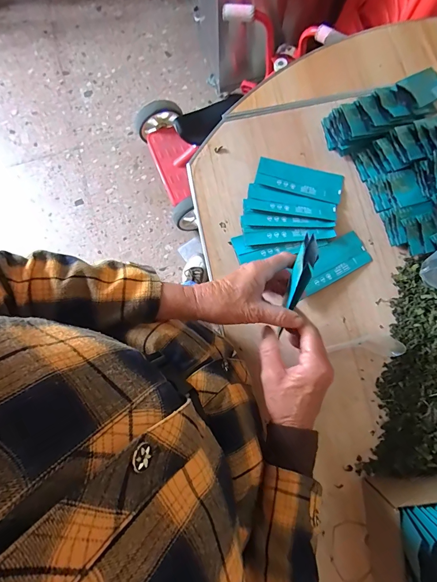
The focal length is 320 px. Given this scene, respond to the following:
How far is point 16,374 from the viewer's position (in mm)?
154

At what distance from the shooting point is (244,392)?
362mm

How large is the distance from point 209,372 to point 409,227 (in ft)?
1.20

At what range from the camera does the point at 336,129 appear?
0.48 metres

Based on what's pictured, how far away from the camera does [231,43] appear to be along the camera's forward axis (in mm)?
1231

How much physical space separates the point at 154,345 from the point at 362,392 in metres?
0.31

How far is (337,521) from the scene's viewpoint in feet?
1.35

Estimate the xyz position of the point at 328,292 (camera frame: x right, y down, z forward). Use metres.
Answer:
(0.161, 0.002, 0.467)

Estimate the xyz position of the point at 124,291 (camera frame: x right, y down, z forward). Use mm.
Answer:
(-94, 1, 319)

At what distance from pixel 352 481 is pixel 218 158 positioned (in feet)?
1.67

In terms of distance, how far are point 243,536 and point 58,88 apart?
173.2cm

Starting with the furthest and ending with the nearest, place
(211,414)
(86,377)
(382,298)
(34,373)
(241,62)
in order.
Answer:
(241,62)
(382,298)
(211,414)
(86,377)
(34,373)

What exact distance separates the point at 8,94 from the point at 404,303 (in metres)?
1.77

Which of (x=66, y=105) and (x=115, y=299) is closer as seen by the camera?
(x=115, y=299)

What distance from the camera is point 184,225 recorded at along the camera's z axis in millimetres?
1195

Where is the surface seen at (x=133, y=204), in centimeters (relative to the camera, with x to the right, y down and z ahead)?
(-35.0, -35.6, 130.2)

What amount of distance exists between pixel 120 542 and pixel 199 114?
1.11m

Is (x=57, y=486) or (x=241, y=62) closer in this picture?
(x=57, y=486)

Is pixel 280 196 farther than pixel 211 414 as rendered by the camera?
Yes

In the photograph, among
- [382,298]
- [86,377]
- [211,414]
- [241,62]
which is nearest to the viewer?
[86,377]

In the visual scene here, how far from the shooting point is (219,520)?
189 millimetres

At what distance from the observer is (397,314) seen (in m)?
0.46

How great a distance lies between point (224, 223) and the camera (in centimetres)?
49.3
